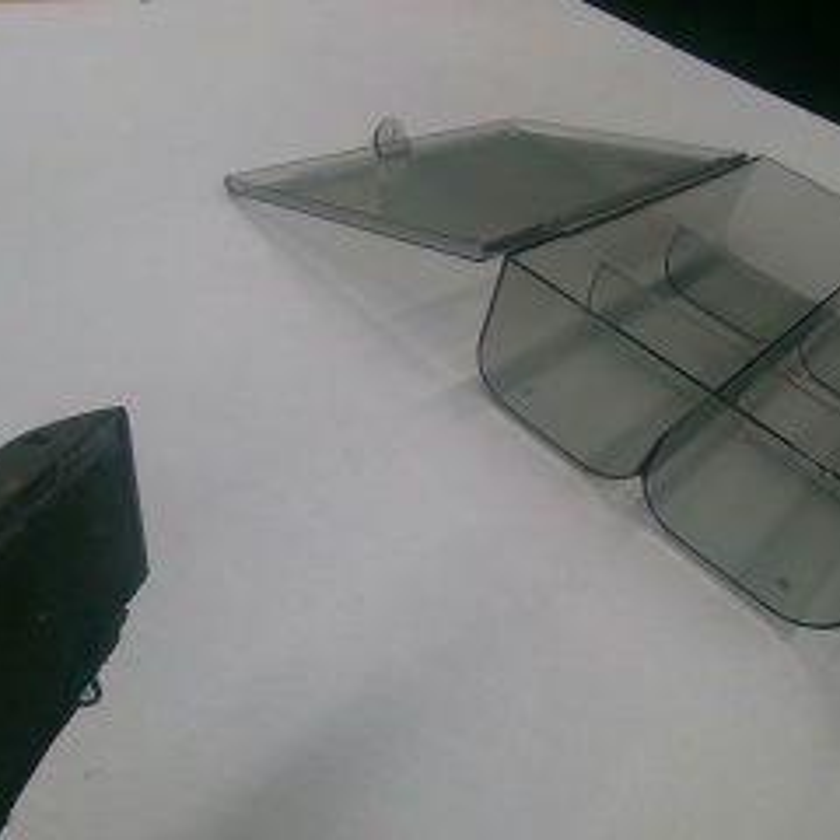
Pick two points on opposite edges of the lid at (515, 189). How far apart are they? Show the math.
Physical span ≈ 16.0 cm
Edge pixels: (232, 189), (673, 189)
Span in pixels = 673 - 232 = 441 px
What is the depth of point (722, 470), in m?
0.19
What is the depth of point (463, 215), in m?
0.31
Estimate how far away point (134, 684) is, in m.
0.14
